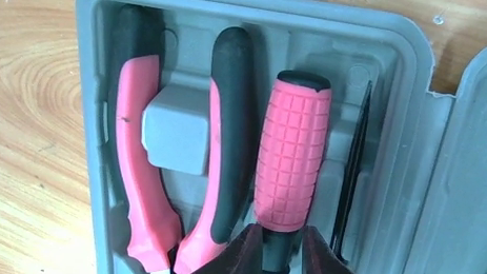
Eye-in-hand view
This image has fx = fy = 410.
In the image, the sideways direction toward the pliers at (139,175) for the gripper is left.
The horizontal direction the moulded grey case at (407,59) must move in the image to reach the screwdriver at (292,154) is left.
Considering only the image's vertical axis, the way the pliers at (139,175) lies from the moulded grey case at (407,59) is down.
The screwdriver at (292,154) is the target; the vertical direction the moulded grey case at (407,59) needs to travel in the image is down.
